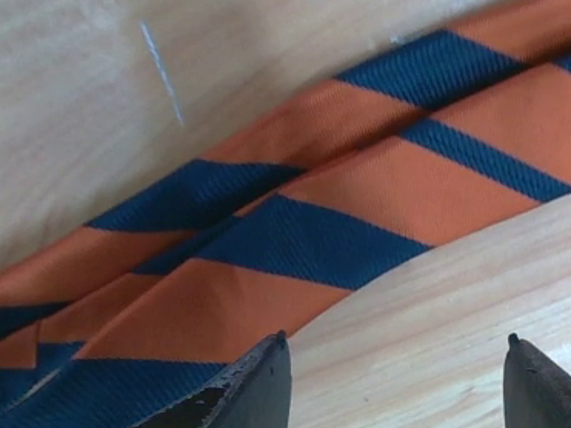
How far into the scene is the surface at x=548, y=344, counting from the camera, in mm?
Approx. 196 millimetres
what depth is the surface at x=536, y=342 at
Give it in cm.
Approx. 19.5 centimetres
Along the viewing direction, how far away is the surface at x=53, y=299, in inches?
Approx. 6.8 inches
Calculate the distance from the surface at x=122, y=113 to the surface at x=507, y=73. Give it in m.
Approx. 0.090 metres
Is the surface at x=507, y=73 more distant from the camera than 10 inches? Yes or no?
No
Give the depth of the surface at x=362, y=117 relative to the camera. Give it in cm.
Approx. 15.9 centimetres
